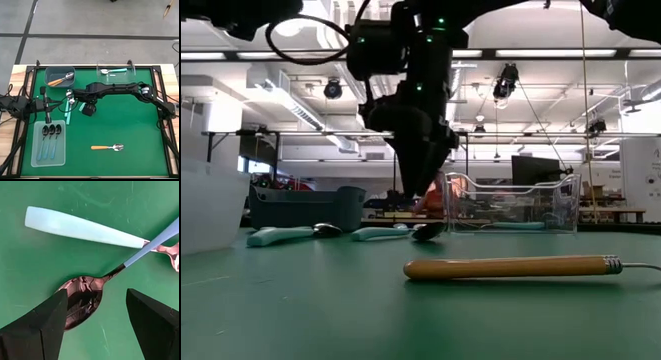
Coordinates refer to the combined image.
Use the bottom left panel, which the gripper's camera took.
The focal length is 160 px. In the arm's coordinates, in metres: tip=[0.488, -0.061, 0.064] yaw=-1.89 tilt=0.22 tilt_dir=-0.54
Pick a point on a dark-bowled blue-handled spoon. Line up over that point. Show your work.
Dark-bowled blue-handled spoon: at (141, 255)
Where the gripper would land: (94, 281)
Error right in the image ≈ 0.046 m
Error up in the image ≈ 0.025 m
Image right, in the arm's axes = (cos(yaw), sin(yaw)) = (cos(-1.89), sin(-1.89)) = (-0.314, -0.949)
Image up, in the arm's axes = (-sin(yaw), cos(yaw)) = (0.949, -0.314)
Move = error right × image right + error up × image up = 0.046 × (-0.314, -0.949) + 0.025 × (0.949, -0.314) = (0.009, -0.052) m
Target = tip + move = (0.488, -0.061) + (0.009, -0.052) = (0.497, -0.113) m
Distance to move = √(0.009² + (-0.052)²) = 0.053 m
Already lined up (within 0.02 m)? 0.053 ≥ 0.02, so no
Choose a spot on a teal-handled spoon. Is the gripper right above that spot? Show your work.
Teal-handled spoon: at (82, 228)
Where the gripper would land: (94, 281)
Error right in the image ≈ -0.012 m
Error up in the image ≈ 0.049 m
Image right, in the arm's axes = (cos(yaw), sin(yaw)) = (cos(-1.89), sin(-1.89)) = (-0.314, -0.949)
Image up, in the arm's axes = (-sin(yaw), cos(yaw)) = (0.949, -0.314)
Move = error right × image right + error up × image up = -0.012 × (-0.314, -0.949) + 0.049 × (0.949, -0.314) = (0.050, -0.004) m
Target = tip + move = (0.488, -0.061) + (0.050, -0.004) = (0.538, -0.065) m
Distance to move = √(0.050² + (-0.004)²) = 0.050 m
Lined up (within 0.02 m)? 0.050 ≥ 0.02, so no
